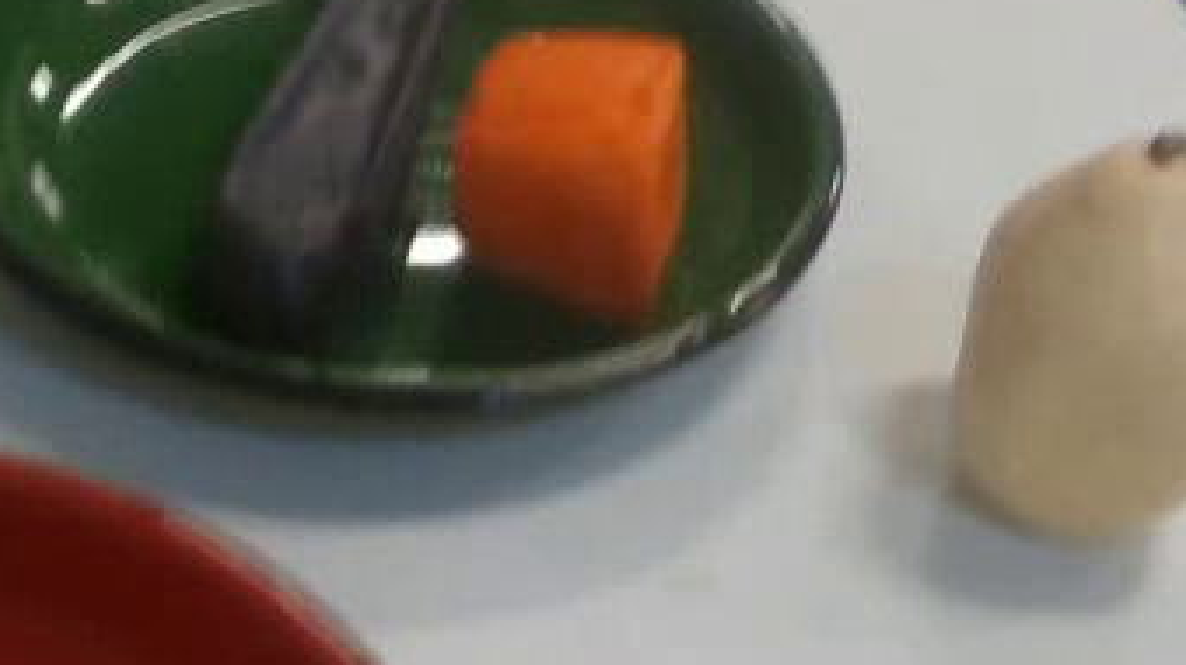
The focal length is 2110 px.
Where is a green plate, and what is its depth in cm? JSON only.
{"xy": [92, 54], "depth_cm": 54.4}
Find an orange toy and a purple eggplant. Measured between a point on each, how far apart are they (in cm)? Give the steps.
Orange toy: at (575, 113), depth ~ 47.7 cm
Purple eggplant: at (302, 218), depth ~ 46.1 cm
Offset in the image plane ~ 6.4 cm
Depth offset = 47.7 - 46.1 = 1.6 cm
Straight-line distance = sqrt(offset in the image plane**2 + depth offset**2) = sqrt(6.4**2 + 1.6**2) = 6.6 cm
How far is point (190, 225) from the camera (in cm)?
50.9
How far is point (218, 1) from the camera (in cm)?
57.2
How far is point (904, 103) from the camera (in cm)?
61.1
